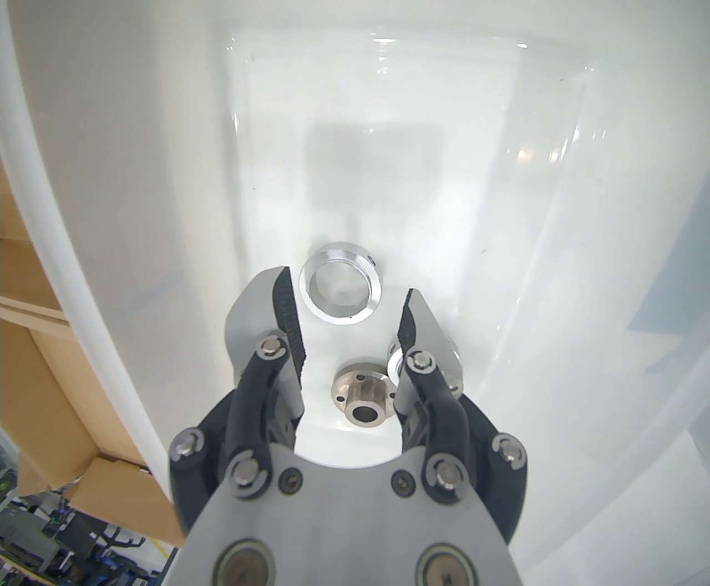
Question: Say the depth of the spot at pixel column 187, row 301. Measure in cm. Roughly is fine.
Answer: around 18 centimetres

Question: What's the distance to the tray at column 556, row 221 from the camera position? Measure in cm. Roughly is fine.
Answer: around 14 centimetres

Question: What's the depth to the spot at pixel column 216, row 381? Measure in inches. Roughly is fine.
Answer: around 9 inches

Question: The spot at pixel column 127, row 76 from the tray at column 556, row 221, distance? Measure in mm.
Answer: around 223 millimetres

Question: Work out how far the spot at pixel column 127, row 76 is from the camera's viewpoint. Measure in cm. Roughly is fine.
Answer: around 11 centimetres

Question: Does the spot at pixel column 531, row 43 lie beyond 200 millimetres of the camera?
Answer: nope

